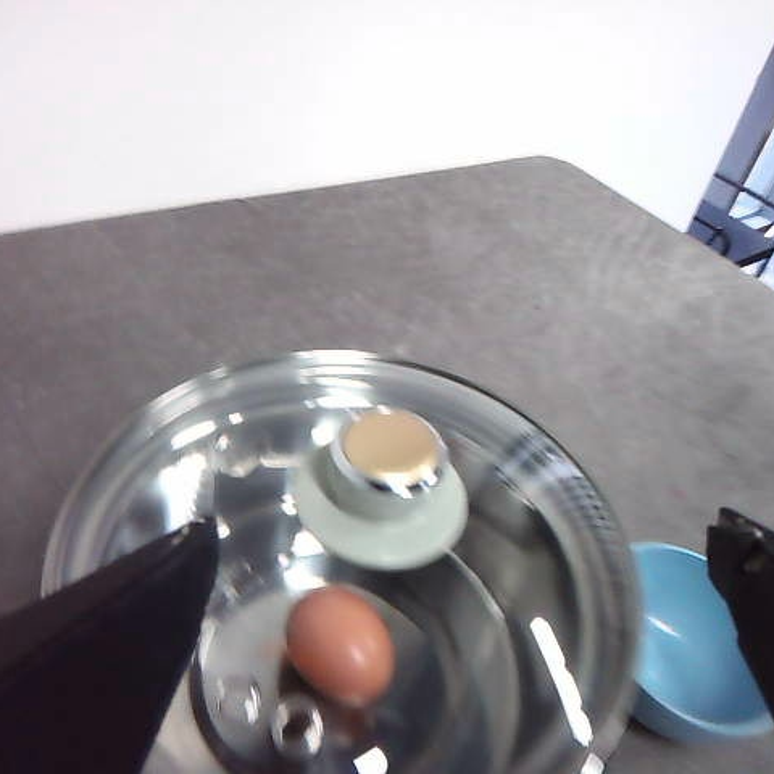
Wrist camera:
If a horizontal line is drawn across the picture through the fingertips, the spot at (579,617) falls below it.
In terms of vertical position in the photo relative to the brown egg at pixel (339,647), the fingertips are further up.
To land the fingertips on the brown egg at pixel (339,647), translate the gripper 59 mm left, 159 mm down and 161 mm forward.
